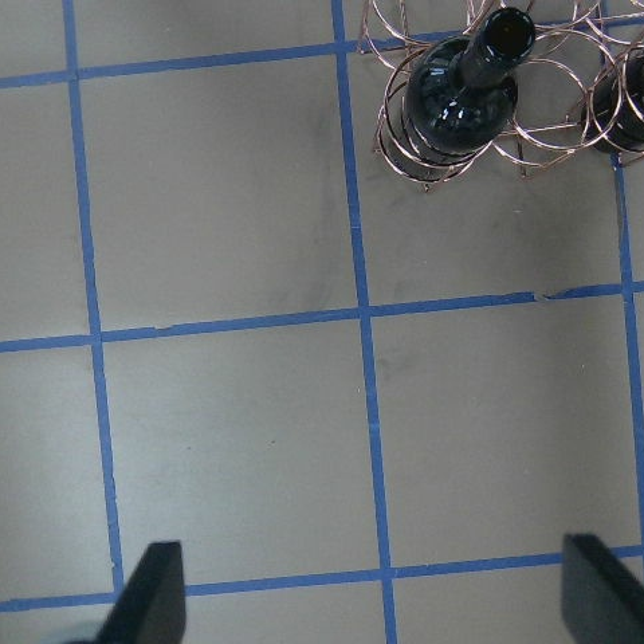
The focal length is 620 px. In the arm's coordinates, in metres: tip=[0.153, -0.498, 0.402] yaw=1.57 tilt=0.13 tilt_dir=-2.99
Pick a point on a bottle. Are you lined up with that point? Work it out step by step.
Bottle: at (460, 90)
Where the gripper would land: (346, 402)
Offset right in the image ≈ 0.069 m
Offset up in the image ≈ 0.203 m
Image right, in the arm's axes = (cos(yaw), sin(yaw)) = (cos(1.57), sin(1.57)) = (0.001, 1.000)
Image up, in the arm's axes = (-sin(yaw), cos(yaw)) = (-1.000, 0.001)
Move = offset right · image right + offset up · image up = 0.069 · (0.001, 1.000) + 0.203 · (-1.000, 0.001) = (-0.203, 0.069) m
Target = tip + move = (0.153, -0.498) + (-0.203, 0.069) = (-0.050, -0.429) m
Distance to move = √((-0.203)² + 0.069²) = 0.214 m
Lined up (within 0.02 m)? 0.214 ≥ 0.02, so no
